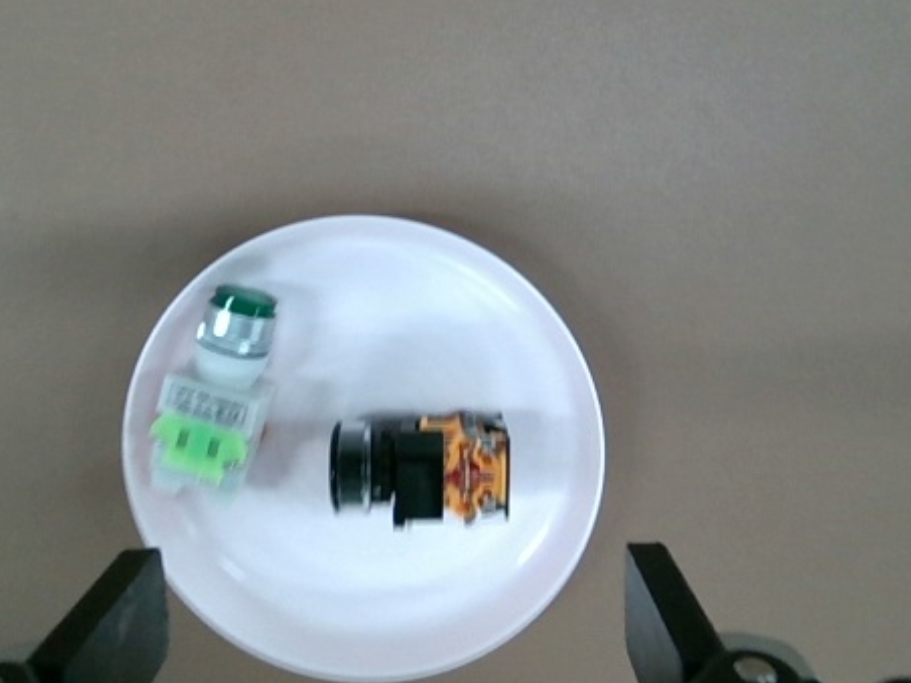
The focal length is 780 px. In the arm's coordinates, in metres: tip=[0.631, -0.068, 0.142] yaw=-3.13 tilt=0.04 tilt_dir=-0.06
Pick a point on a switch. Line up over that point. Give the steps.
Switch: at (424, 472)
Spot straight below the gripper: (430, 382)
Error right in the image ≈ -0.001 m
Error up in the image ≈ -0.027 m
Image right, in the arm's axes = (cos(yaw), sin(yaw)) = (cos(-3.13), sin(-3.13)) = (-1.000, -0.012)
Image up, in the arm's axes = (-sin(yaw), cos(yaw)) = (0.012, -1.000)
Move = error right * image right + error up * image up = -0.001 * (-1.000, -0.012) + (-0.027) * (0.012, -1.000) = (0.001, 0.027) m
New position = tip + move = (0.631, -0.068) + (0.001, 0.027) = (0.632, -0.041) m
Length of the move = sqrt(0.001^2 + 0.027^2) = 0.027 m
Lined up already (within 0.02 m)? 0.027 >= 0.02, so no
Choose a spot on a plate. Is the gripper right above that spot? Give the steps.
Plate: at (404, 605)
Spot straight below the gripper: (430, 382)
Error right in the image ≈ -0.012 m
Error up in the image ≈ -0.095 m
Image right, in the arm's axes = (cos(yaw), sin(yaw)) = (cos(-3.13), sin(-3.13)) = (-1.000, -0.012)
Image up, in the arm's axes = (-sin(yaw), cos(yaw)) = (0.012, -1.000)
Move = error right * image right + error up * image up = -0.012 * (-1.000, -0.012) + (-0.095) * (0.012, -1.000) = (0.011, 0.095) m
New position = tip + move = (0.631, -0.068) + (0.011, 0.095) = (0.642, 0.027) m
Length of the move = sqrt(0.011^2 + 0.095^2) = 0.096 m
Lined up (within 0.02 m)? 0.096 >= 0.02, so no
